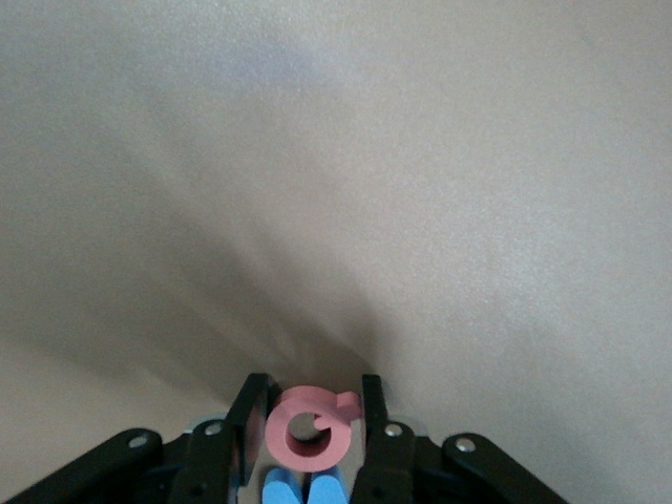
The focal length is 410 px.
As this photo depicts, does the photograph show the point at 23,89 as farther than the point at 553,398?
No

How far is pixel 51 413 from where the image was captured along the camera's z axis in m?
0.157

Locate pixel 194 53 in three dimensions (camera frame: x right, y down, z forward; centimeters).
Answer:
(-4.7, -6.6, 13.2)

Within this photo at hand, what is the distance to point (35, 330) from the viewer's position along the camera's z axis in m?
0.151

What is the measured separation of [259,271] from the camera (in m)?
0.147

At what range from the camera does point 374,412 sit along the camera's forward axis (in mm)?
131

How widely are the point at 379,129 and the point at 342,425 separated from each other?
0.350ft

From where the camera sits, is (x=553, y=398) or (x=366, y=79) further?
(x=553, y=398)

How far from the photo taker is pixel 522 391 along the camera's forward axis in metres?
0.157

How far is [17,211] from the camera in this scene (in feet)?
0.465

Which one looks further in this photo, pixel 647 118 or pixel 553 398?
pixel 553 398

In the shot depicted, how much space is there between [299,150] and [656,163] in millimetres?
124

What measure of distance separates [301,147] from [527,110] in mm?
77

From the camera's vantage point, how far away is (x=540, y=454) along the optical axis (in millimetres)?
163

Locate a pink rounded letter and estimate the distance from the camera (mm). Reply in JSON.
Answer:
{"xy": [308, 424], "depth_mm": 158}

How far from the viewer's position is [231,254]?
5.73 inches

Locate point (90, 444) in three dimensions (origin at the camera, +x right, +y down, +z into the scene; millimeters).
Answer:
(-99, 75, 160)

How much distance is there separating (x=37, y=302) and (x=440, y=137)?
157 millimetres
